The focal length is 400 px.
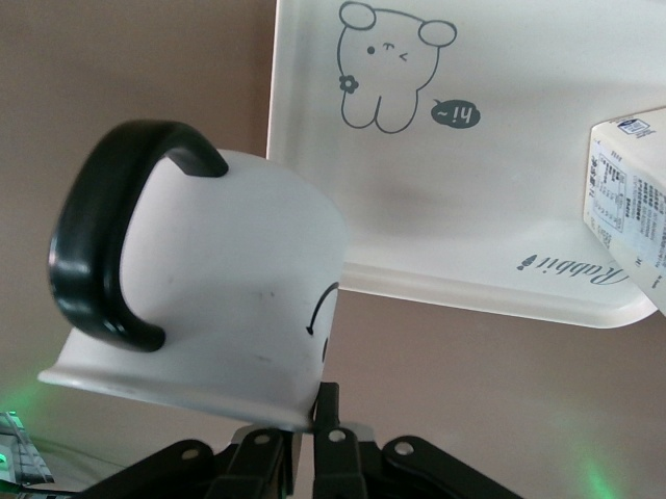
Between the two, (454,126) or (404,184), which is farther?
(404,184)

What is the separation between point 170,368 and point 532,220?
0.802 feet

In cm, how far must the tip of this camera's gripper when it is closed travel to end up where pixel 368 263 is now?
14.9

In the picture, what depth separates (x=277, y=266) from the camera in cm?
12.9

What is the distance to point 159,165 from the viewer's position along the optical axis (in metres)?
0.13

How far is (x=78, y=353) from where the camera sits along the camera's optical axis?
0.337 ft

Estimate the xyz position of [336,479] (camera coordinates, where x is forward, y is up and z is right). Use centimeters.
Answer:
(9.1, -5.1, 0.0)

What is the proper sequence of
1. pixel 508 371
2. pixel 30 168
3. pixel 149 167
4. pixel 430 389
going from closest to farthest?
1. pixel 149 167
2. pixel 30 168
3. pixel 508 371
4. pixel 430 389

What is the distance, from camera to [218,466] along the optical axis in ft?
0.36

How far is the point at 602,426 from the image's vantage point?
43.8 cm

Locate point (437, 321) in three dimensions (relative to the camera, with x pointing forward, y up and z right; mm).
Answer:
(340, -57, 85)

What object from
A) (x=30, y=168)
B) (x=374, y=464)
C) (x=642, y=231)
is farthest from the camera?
(x=30, y=168)

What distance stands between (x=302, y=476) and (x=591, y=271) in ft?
1.14

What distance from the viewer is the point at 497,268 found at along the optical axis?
29.7 cm

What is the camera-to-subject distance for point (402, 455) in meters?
0.11

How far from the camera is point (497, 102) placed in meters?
0.22

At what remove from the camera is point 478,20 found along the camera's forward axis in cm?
19.5

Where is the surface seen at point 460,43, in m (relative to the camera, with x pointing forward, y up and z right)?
(0.203, 0.107, 0.063)

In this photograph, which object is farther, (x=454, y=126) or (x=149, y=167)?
(x=454, y=126)

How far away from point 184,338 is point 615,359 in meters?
0.40

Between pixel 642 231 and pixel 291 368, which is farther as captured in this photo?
pixel 642 231

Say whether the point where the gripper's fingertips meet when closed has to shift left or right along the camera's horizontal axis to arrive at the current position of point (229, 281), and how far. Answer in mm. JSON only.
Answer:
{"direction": "left", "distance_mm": 21}

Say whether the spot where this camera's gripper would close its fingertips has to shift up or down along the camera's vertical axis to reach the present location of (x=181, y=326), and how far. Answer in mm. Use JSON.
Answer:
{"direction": "up", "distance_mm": 42}

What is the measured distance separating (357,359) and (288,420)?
26.2cm

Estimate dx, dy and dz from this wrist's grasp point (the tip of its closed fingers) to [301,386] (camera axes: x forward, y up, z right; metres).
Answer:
(-0.037, 0.020, -0.001)

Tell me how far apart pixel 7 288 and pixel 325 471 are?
0.37 metres

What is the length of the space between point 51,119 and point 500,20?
0.26m
